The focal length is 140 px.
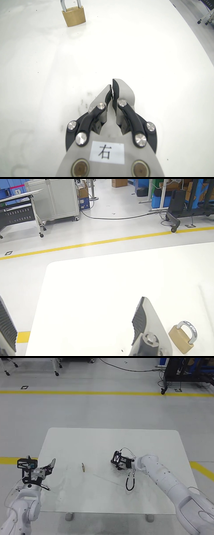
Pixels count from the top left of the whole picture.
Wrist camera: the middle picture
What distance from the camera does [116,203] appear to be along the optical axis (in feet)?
12.37

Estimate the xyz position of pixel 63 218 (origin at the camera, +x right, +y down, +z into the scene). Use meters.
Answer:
(-0.982, -1.115, 3.217)

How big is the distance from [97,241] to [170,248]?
1726 mm

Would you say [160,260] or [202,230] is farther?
[202,230]

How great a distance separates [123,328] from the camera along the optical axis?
0.30m

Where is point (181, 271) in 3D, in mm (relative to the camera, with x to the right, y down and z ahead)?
(209, 14, 452)

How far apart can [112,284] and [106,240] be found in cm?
184.7

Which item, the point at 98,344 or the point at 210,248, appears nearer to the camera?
the point at 98,344

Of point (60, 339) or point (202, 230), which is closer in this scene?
point (60, 339)

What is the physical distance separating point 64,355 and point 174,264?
41.0cm

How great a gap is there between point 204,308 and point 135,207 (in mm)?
3328

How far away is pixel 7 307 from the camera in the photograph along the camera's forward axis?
3.817 ft

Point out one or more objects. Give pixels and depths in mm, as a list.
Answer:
- padlock (181, 338): 260 mm

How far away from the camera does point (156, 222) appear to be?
2608 millimetres

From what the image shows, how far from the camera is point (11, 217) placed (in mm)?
2321

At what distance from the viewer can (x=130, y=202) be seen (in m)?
3.75

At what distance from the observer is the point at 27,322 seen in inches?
40.87

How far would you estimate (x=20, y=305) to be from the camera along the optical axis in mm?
1190
